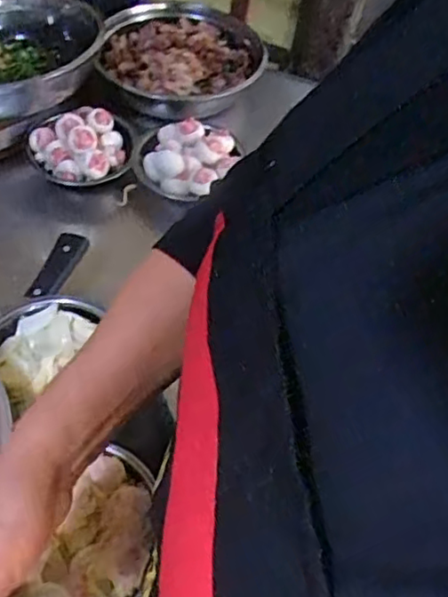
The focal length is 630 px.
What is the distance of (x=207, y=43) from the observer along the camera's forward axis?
3.127ft

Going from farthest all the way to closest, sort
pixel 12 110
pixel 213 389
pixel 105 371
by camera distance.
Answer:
pixel 12 110, pixel 105 371, pixel 213 389

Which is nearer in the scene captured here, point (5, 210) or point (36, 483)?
point (36, 483)

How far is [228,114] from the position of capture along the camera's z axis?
3.120 feet

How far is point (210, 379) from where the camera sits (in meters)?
0.291

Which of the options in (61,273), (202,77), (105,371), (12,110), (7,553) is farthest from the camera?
(202,77)

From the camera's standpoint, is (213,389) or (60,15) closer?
(213,389)

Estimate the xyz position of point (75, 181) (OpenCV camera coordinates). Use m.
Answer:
(-0.191, -0.150, 0.795)

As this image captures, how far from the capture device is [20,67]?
814 millimetres

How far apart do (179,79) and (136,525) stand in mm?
660

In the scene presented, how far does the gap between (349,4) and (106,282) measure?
2.915 ft

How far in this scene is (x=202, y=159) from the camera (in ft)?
2.648

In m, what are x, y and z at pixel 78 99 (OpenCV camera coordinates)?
(-0.197, -0.271, 0.834)

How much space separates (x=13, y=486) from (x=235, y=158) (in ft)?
1.866

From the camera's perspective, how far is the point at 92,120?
0.817 metres

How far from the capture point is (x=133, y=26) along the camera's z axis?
0.980 m

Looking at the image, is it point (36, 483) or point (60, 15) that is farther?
point (60, 15)

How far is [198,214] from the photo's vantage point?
43.4 cm

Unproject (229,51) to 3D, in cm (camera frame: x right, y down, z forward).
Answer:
(0.9, -38.2, 96.1)

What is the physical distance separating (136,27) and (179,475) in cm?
86.9

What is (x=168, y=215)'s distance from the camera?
0.810 meters

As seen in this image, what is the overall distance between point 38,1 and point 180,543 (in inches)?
33.34

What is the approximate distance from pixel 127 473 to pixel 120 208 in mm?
388
